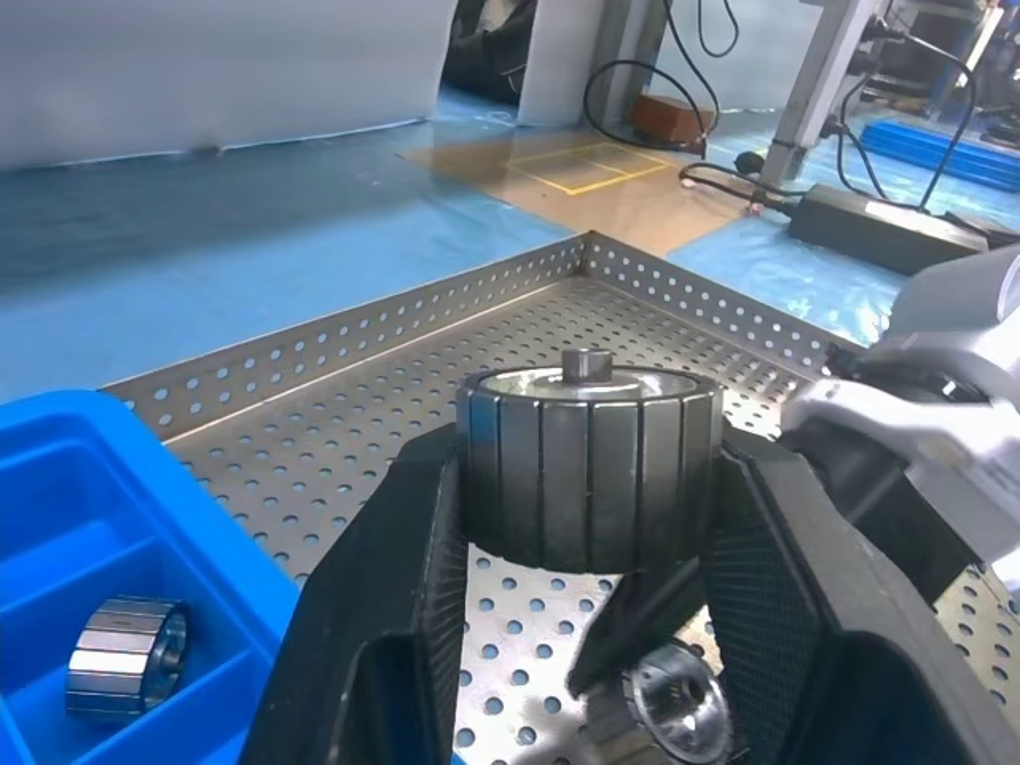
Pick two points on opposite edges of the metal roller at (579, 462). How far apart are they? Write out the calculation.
True size ≈ 3.3 cm
Edges: (461, 462), (711, 462)
Size in pixels = 711 - 461 = 250 px
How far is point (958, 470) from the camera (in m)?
0.166
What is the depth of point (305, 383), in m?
0.360
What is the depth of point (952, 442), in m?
0.165
